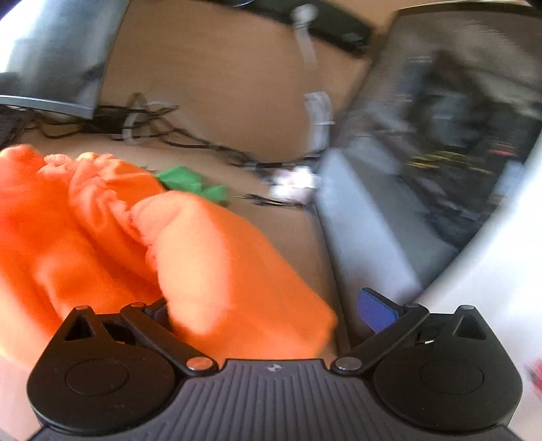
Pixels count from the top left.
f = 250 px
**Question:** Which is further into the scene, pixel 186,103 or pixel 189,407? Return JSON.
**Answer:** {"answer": "pixel 186,103"}

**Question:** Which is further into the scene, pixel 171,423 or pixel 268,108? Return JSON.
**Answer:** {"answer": "pixel 268,108"}

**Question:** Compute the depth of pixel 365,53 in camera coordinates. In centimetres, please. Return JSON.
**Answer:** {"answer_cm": 36.1}

